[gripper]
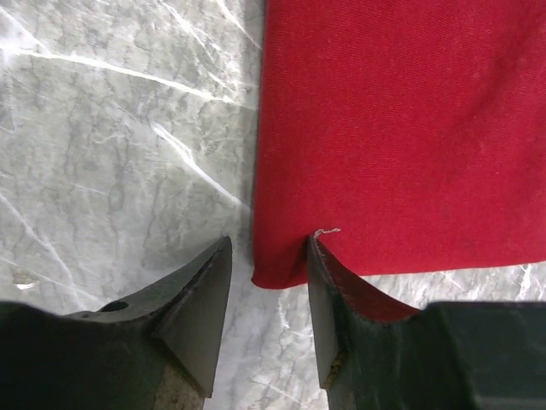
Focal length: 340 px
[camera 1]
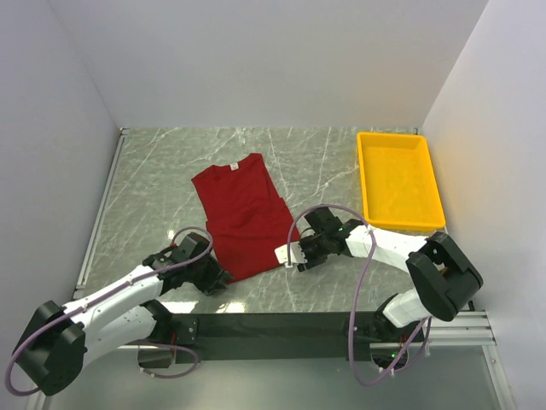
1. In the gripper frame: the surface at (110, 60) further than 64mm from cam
Yes
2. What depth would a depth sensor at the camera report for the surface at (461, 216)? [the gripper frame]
168mm
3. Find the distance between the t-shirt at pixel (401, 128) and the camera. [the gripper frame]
144mm
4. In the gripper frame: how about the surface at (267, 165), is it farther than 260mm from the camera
No
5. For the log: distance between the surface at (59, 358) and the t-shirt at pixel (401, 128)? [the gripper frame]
140mm
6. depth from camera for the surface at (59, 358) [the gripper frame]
41mm
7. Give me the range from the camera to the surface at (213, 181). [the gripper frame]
140mm
